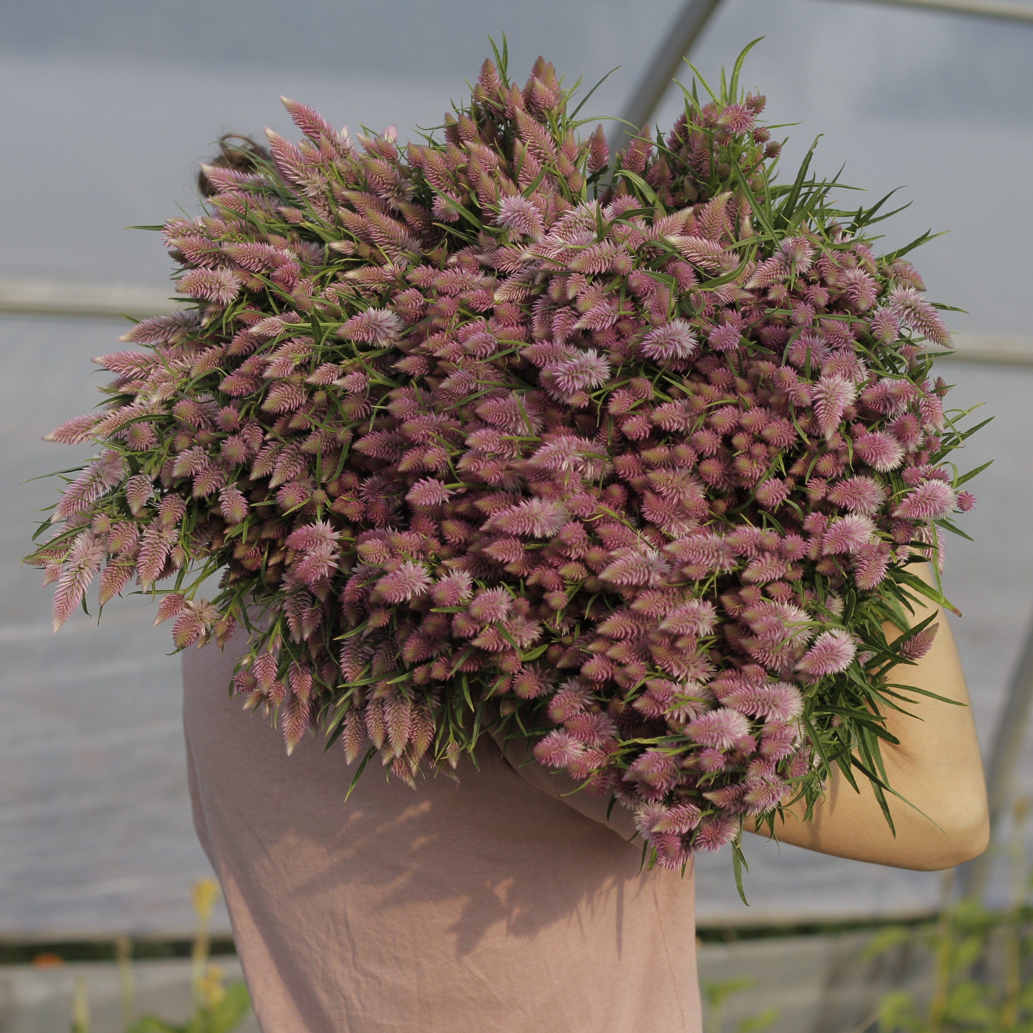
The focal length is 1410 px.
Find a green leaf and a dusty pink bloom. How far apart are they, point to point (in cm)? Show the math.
Green leaf: pixel (739, 868), depth ≈ 102.7 cm
Dusty pink bloom: pixel (76, 575), depth ≈ 103.3 cm
Difference in the image plane ≈ 53.0 cm
Depth difference = 103.3 - 102.7 = 0.6 cm
Total distance = √(difference in the image plane² + depth difference²) = √(53.0² + 0.6²) = 53.0 cm
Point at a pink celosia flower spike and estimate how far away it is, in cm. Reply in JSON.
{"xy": [828, 655], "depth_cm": 93.8}
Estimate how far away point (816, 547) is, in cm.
94.6
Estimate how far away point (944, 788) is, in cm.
113.7
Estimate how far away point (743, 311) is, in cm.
99.1
